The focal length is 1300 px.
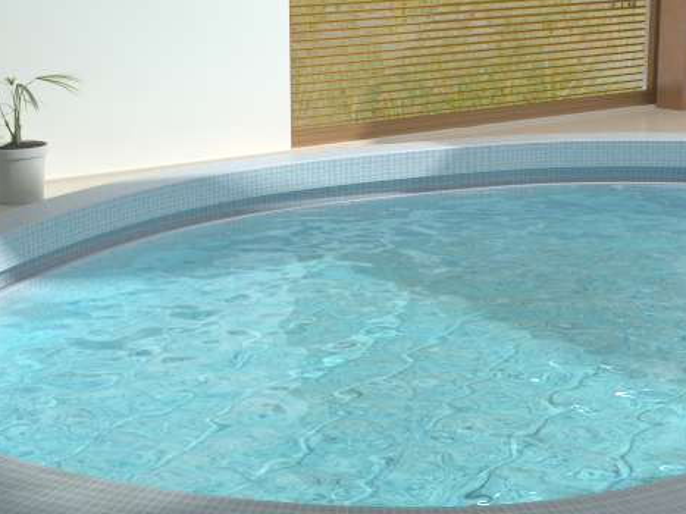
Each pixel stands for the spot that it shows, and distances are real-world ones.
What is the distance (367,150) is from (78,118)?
2.16 m

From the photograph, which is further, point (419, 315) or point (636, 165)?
point (636, 165)

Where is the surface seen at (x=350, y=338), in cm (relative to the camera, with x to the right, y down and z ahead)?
(3, 39, 636)

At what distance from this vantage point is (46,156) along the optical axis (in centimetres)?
892

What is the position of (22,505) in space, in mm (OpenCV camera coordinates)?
(-915, 715, 3680)

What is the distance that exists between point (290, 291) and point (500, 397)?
1892 mm

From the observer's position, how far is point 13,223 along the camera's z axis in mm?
7311

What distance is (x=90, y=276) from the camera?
7.48 meters

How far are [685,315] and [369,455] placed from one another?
2467mm

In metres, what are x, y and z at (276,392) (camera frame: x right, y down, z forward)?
(-0.29, 0.58, 5.61)

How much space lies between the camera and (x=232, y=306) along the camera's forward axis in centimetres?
690

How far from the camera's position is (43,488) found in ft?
12.5

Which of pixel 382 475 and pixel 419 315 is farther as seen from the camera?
pixel 419 315

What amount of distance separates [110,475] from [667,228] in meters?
5.00

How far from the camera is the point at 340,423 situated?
5.27 metres

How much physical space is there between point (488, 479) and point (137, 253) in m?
3.82

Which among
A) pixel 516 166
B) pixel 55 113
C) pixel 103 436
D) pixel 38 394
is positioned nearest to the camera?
pixel 103 436

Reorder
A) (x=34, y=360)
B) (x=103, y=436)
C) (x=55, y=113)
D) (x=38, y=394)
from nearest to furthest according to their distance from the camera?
(x=103, y=436)
(x=38, y=394)
(x=34, y=360)
(x=55, y=113)

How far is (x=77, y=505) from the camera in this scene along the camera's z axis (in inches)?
145

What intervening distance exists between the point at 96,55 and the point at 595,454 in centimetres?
526

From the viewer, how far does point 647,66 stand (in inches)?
503

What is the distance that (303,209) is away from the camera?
30.5ft

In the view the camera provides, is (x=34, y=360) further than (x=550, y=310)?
No
